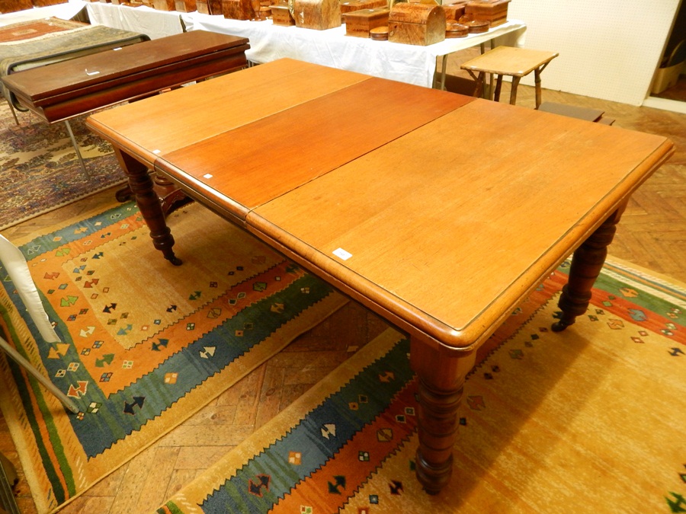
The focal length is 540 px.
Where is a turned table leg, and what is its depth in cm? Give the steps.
Position in the image: (437, 409)
Opposite edges: (433, 493), (440, 348)
Apparent size = sqrt((440 - 433)**2 + (493 - 348)**2) = 145 px
True size ~ 48.1 cm
Distance from the camera = focal length * true size / apparent size = 540 * 48.1 / 145 = 179.1 cm
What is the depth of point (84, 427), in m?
2.50
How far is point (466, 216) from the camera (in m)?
1.79
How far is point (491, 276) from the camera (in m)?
1.59
